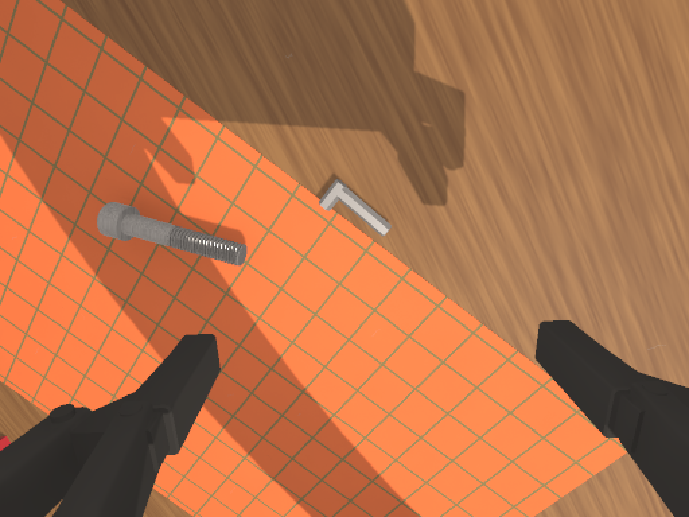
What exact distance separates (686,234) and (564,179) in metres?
0.06

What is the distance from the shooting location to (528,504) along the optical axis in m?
0.23

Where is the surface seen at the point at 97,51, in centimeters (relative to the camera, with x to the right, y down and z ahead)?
(-12.1, -10.1, 19.0)

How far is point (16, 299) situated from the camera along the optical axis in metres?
0.25

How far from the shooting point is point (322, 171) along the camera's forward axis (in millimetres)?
189

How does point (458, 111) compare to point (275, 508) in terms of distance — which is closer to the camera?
point (458, 111)

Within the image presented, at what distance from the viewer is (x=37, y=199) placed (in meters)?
0.22

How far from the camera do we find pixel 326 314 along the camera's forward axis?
0.695 ft

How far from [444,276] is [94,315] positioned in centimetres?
21.1

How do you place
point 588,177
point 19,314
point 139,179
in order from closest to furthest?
point 588,177 < point 139,179 < point 19,314

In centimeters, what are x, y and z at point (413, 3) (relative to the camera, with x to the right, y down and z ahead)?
(2.9, -10.6, 16.2)

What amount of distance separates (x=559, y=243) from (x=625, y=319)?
51mm

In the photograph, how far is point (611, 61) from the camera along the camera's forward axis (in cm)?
15.6

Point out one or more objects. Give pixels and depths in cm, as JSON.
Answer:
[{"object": "hex key", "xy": [354, 206], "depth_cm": 18.5}, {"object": "bolt", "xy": [193, 241], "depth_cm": 19.6}]

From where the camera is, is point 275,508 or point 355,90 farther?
point 275,508

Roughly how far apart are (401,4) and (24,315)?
11.19 inches

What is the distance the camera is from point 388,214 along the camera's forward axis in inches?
7.48

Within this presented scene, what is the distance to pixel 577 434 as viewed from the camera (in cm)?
20.7
